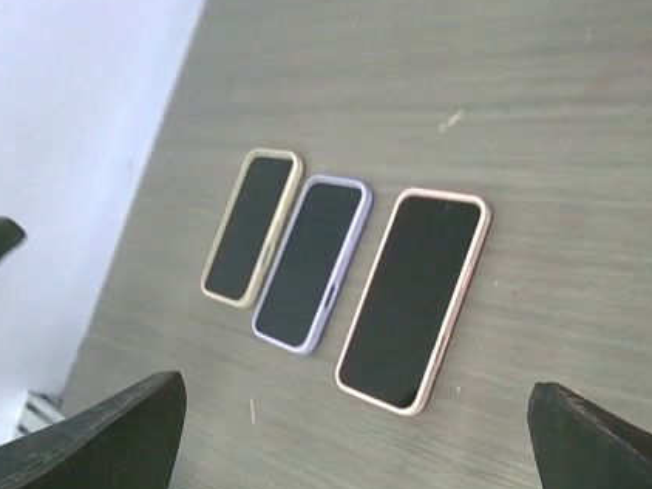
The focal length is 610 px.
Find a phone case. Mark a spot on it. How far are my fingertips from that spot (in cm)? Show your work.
Where the fingertips would meet: pixel (352, 397), depth ≈ 14.9 cm
Phone case: pixel (288, 197), depth ≈ 55.4 cm
Forward = object depth − fingertip depth = 55.4 − 14.9 = 40.5 cm
Right of the fingertips ≈ -6.7 cm
Down from the fingertips ≈ -13.4 cm
Distance = √(forward² + right² + down²) = √(40.5² + (-6.7)² + (-13.4)²) = 43.2 cm
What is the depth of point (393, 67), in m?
0.53
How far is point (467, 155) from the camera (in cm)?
46.1
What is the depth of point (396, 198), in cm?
49.0
